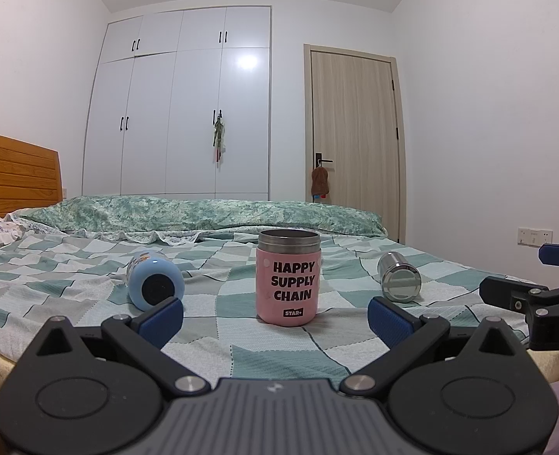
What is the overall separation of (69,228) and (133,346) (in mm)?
1366

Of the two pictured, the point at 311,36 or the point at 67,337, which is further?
the point at 311,36

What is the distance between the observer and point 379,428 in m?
0.046

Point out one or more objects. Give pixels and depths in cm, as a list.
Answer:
- rolled green quilt (200, 215): 119.7 cm
- light blue cup (154, 285): 35.8 cm
- door (355, 143): 242.1 cm
- pink cup (288, 277): 33.2 cm
- steel cup (400, 277): 41.5 cm
- white wardrobe (184, 104): 227.8 cm

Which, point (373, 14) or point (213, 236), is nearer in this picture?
point (213, 236)

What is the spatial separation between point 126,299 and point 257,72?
2.437 meters

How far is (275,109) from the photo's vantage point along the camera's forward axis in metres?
2.346

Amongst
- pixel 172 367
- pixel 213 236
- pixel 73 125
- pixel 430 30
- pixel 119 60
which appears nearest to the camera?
pixel 172 367

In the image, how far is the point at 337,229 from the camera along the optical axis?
3.890 ft

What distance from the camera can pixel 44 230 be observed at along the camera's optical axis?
39.43 inches

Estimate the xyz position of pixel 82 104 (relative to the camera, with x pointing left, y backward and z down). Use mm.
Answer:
(1844, -2067, -1154)

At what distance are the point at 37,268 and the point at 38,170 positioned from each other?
1603 mm

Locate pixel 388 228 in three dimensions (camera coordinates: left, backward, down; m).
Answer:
(-0.980, -2.496, 0.005)

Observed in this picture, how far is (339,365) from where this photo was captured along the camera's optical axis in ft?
0.770

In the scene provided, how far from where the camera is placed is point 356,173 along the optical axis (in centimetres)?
243.8

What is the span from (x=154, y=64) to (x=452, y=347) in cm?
292.5

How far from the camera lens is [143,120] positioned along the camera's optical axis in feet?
7.406

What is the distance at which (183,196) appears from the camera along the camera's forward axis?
7.638ft
